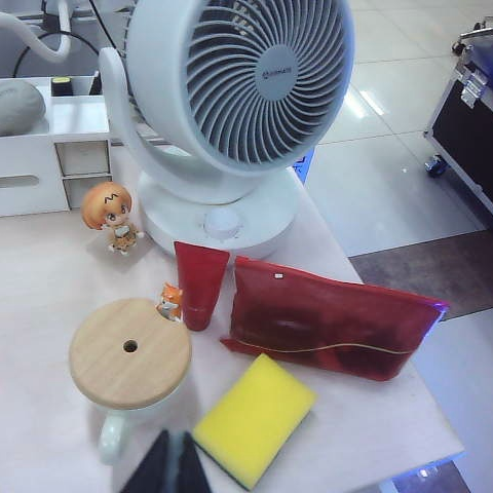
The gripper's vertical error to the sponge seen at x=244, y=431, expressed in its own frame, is 26.6 centimetres down.
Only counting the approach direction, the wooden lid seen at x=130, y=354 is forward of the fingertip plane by 24.0 centimetres.
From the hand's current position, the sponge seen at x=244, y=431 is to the right.
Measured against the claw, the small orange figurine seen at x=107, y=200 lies left.
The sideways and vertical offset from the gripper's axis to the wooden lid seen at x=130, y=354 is 7.0 centimetres to the left and 19.5 centimetres down.
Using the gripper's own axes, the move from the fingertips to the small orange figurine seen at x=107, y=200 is 11.6 centimetres to the left, 11.9 centimetres down and 39.7 centimetres forward.
